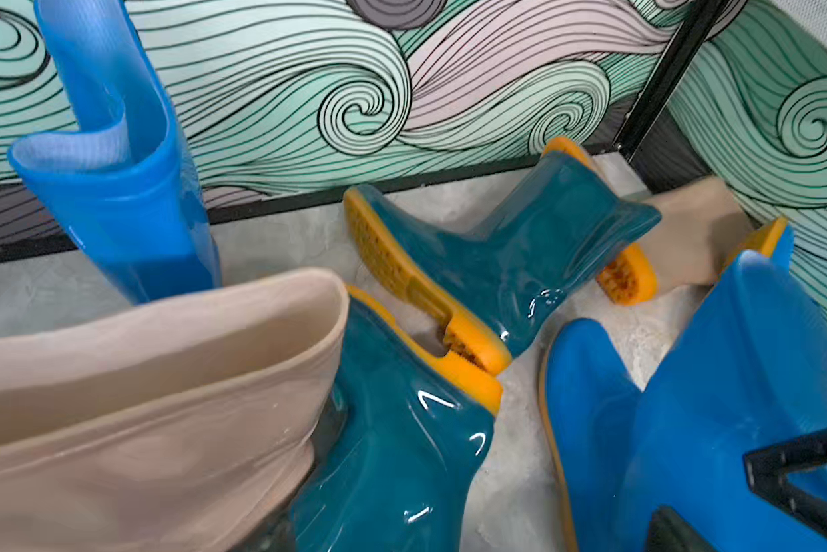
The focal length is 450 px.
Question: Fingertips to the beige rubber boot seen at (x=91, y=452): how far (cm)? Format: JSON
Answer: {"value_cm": 13.9}

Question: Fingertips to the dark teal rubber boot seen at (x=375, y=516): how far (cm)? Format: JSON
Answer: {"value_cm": 26.1}

